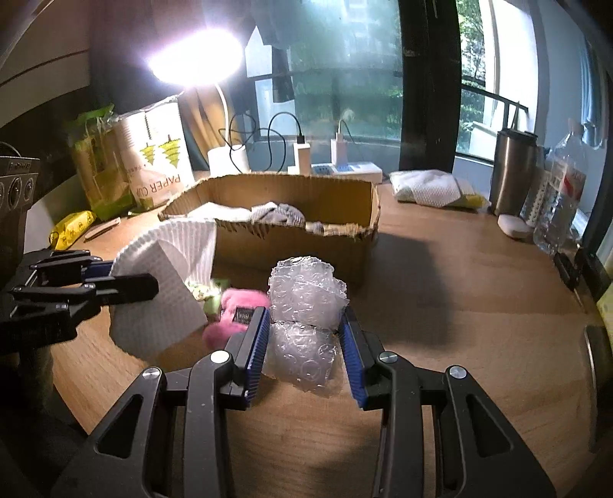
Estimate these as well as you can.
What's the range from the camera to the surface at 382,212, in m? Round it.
0.36m

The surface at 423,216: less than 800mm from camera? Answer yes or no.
yes

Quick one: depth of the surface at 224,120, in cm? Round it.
47cm

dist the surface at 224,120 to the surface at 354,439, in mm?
594mm

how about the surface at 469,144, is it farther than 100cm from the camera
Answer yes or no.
yes

